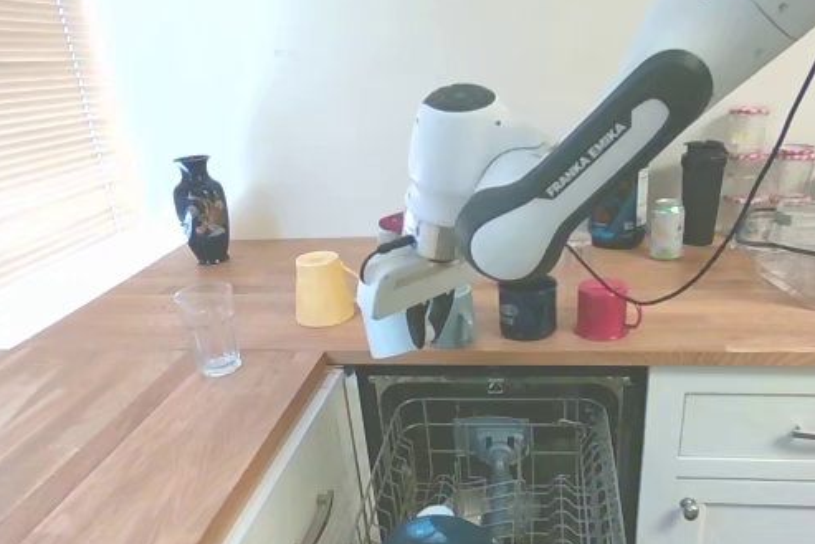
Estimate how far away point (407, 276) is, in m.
0.752
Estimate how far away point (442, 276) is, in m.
0.789
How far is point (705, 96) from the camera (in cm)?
50.2
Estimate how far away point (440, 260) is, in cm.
75.2
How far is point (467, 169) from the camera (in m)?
0.657
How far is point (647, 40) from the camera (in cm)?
50.8
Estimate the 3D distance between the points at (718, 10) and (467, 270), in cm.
40.6
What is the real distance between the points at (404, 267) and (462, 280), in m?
0.110
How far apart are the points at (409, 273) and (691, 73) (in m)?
0.366
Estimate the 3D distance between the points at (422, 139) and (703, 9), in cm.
27.5
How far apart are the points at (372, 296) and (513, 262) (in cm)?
20.4
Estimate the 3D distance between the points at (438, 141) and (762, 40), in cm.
28.6
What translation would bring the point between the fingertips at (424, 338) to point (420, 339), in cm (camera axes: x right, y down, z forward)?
-0.4, 0.1, -2.5
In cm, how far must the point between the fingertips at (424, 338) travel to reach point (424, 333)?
3.1
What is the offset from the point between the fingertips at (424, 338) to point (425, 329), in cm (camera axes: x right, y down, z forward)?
0.3, -1.2, -3.3
